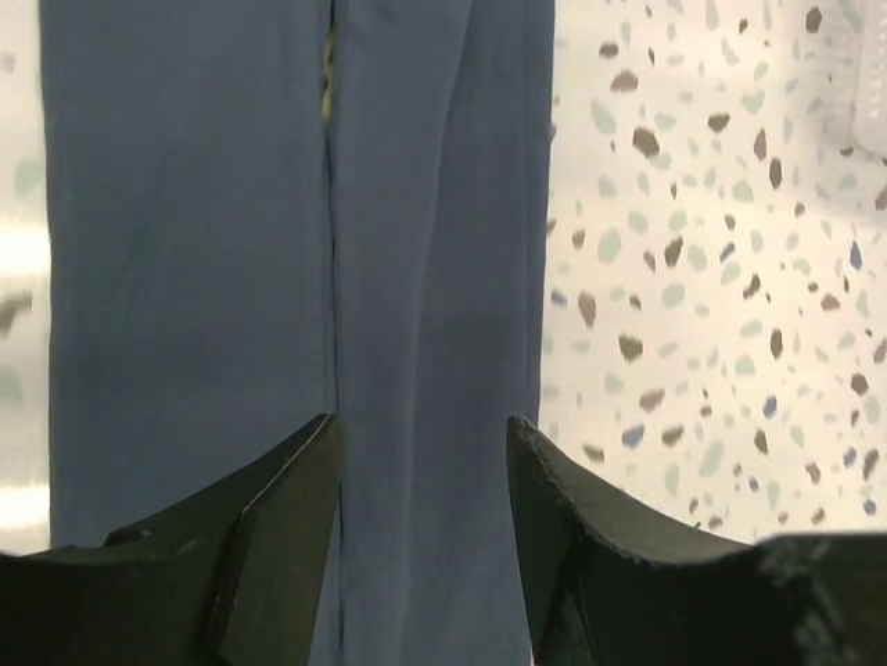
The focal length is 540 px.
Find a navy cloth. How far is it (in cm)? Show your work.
Location: (259, 274)
Edges: (51, 333), (539, 333)
Span in the image = 539 - 51 = 488 px
Physical span ≈ 23.8 cm
Distance = focal length * physical span / span in the image = 540 * 23.8 / 488 = 26.3 cm
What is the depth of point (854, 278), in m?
0.41
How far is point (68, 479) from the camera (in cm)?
23.6
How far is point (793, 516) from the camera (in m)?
0.40
